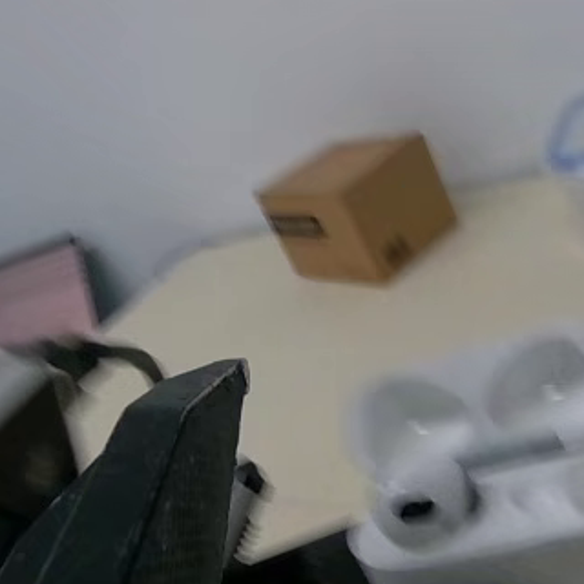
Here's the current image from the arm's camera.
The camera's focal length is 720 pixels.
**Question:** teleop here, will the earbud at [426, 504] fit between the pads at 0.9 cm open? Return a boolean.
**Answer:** false

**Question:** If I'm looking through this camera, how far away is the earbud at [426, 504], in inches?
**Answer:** Roughly 5.4 in from the viewpoint.

